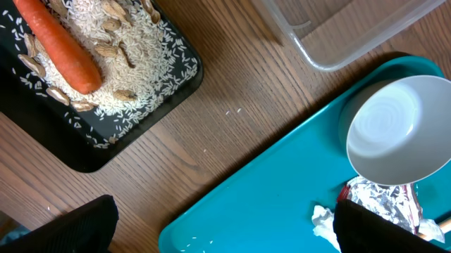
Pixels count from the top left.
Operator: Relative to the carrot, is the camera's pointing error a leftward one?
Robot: no
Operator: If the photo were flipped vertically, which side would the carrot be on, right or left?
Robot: left
